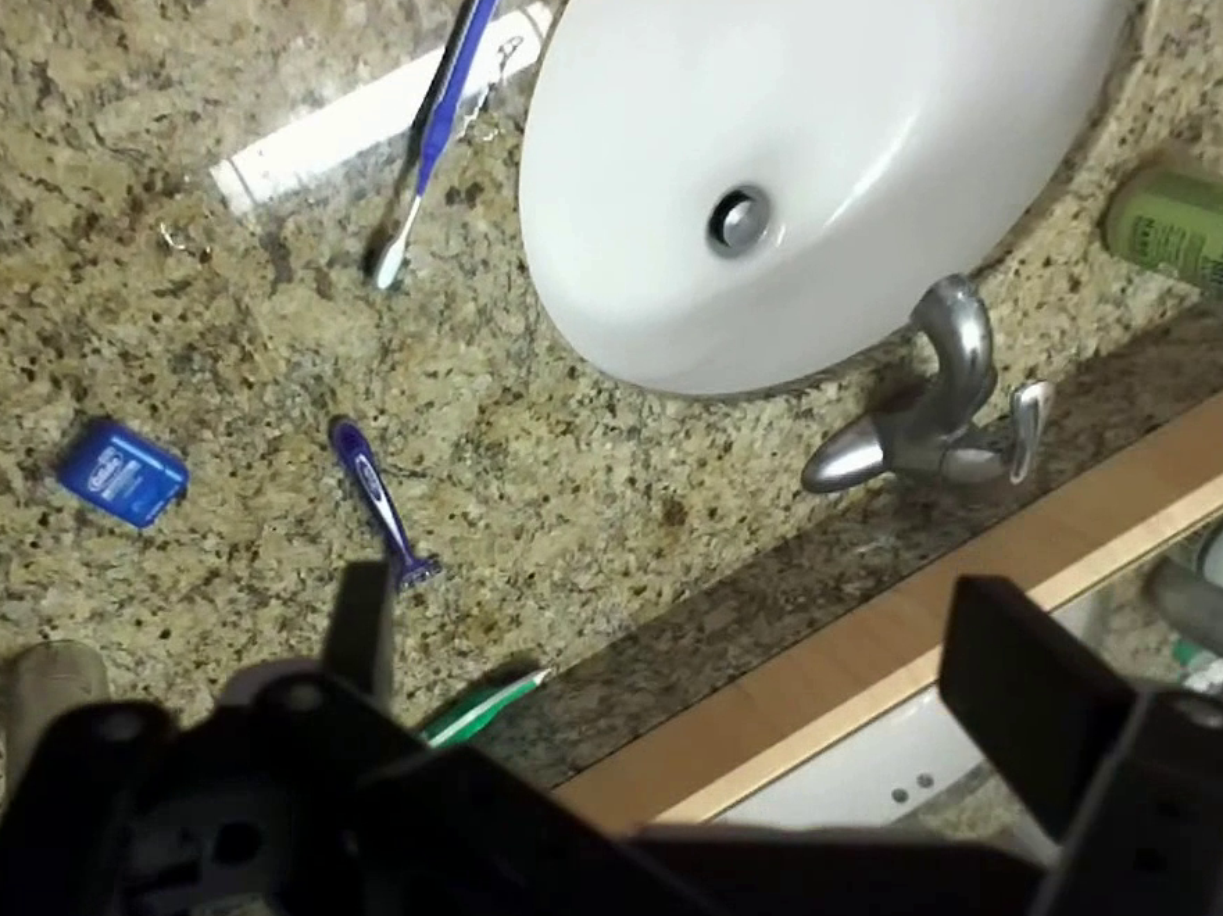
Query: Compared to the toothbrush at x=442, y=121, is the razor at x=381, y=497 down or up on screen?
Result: Down
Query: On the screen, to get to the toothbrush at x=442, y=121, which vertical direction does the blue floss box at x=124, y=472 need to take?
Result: Up
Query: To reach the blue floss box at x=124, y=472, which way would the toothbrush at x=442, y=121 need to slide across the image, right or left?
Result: Left
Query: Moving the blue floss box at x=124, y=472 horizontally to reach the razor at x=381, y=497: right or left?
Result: Right
